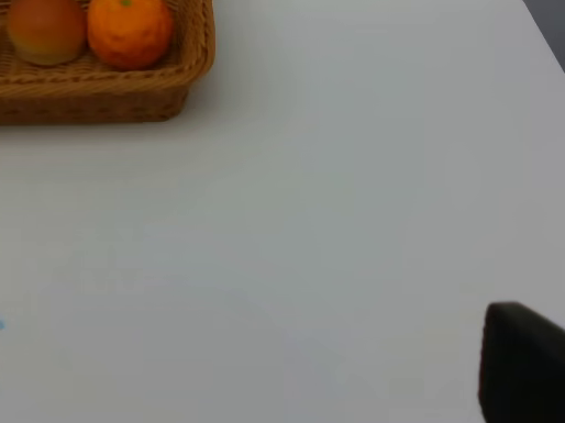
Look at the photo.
The tan basket at 37,88 sits on which side of the fingers, left or right? left
how far till the fingertips are even with the tan basket at 37,88 about 14.9 inches
